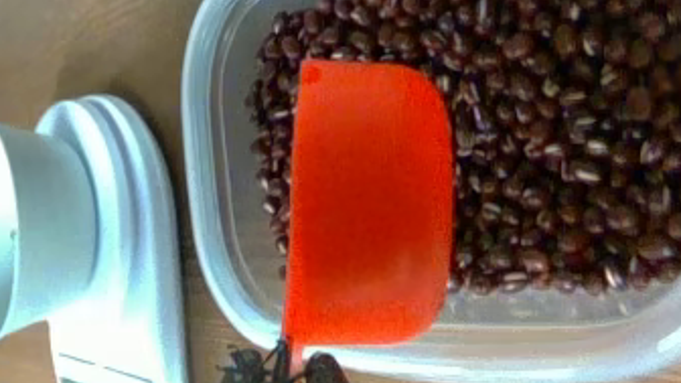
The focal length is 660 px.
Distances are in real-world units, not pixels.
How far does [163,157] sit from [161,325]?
0.094 m

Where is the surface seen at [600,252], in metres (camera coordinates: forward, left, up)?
(0.160, -0.061, -0.014)

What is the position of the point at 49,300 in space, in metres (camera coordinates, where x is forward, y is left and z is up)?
(0.336, 0.152, -0.057)

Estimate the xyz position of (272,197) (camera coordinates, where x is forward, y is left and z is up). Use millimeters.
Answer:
(216, 23, -2)

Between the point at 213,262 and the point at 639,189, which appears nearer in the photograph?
the point at 639,189

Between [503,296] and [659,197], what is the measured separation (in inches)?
1.64

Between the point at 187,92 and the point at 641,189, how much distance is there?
0.135m

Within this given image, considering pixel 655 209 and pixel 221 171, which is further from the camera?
pixel 221 171

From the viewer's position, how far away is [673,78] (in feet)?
0.472

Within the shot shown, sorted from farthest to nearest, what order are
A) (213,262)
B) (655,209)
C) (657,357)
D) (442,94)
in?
(213,262), (442,94), (655,209), (657,357)

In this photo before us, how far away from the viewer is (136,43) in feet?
1.280

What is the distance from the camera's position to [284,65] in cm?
21.1

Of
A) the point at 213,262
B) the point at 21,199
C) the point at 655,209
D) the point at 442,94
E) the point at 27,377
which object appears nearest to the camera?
the point at 655,209

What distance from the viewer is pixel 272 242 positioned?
0.217 metres

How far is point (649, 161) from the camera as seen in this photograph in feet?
0.492

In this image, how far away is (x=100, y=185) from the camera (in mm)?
344

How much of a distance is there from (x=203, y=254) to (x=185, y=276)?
161 millimetres

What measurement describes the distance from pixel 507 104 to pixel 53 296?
0.266 meters

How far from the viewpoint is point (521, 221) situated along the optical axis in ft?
0.563

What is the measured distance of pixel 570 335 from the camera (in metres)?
0.131

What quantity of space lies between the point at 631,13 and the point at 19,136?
297 millimetres

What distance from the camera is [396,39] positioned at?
18.5cm

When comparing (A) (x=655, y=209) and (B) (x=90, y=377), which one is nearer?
(A) (x=655, y=209)
